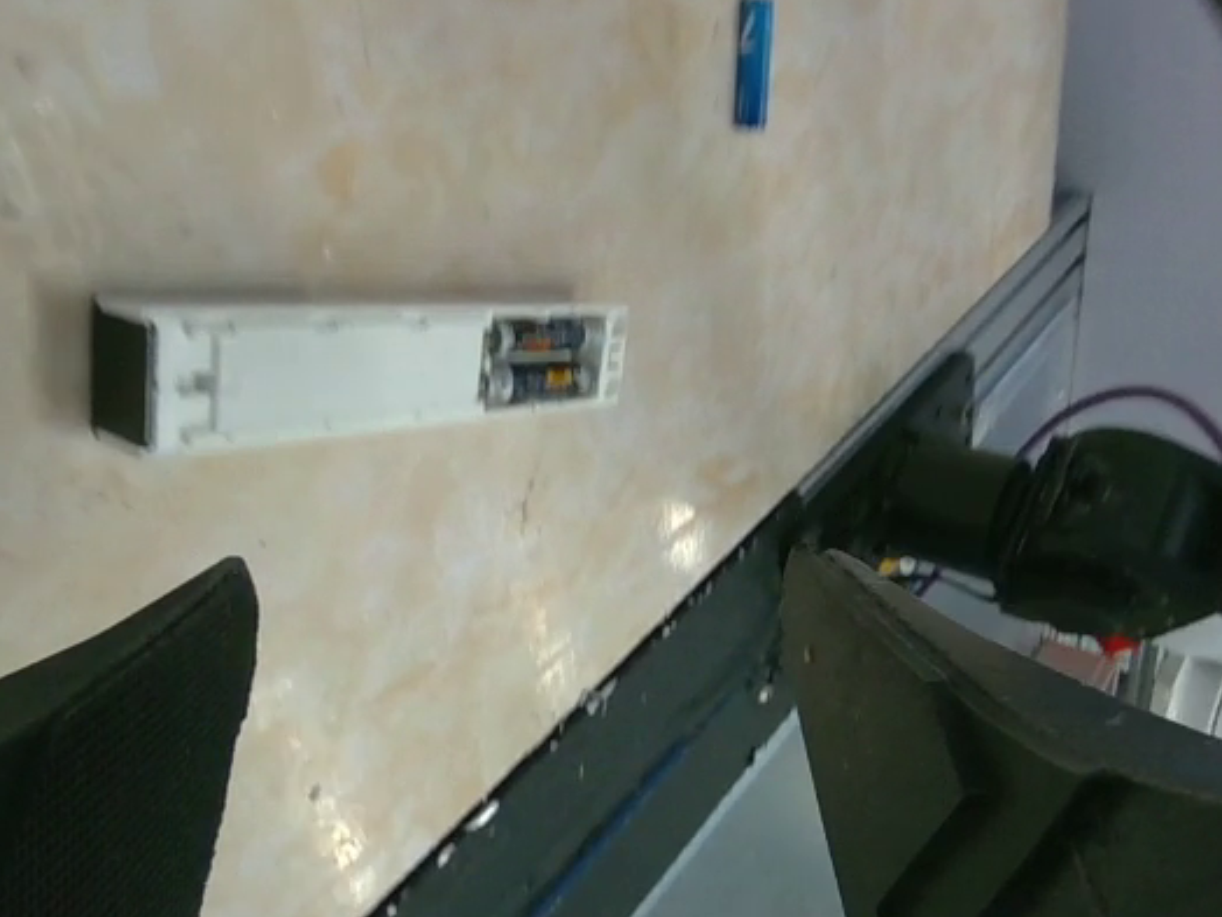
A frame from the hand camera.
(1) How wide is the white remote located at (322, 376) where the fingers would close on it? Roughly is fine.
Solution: 1 inch
